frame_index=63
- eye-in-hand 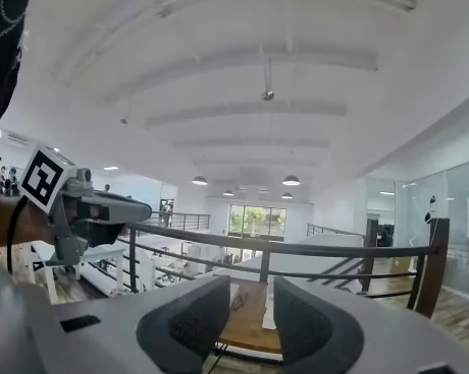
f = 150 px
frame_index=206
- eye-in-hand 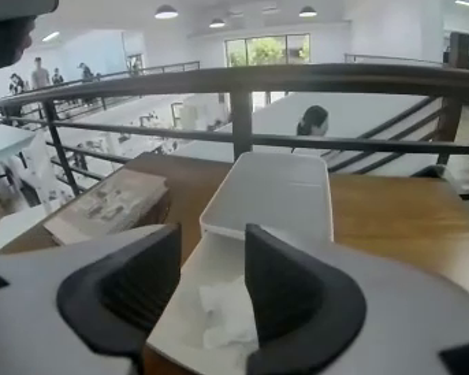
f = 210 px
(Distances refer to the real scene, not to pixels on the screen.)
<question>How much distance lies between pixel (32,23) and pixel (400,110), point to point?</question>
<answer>Roughly 2.45 m.</answer>
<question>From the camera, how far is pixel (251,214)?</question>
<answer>It's roughly 0.35 m from the lens.</answer>
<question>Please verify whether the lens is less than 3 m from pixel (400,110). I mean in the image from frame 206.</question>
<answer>yes</answer>
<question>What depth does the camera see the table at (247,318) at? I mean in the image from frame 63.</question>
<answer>0.58 m from the camera.</answer>
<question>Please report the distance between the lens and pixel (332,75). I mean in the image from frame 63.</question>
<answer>Maybe 2.21 m.</answer>
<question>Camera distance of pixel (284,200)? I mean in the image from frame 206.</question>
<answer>Looks like 0.37 m.</answer>
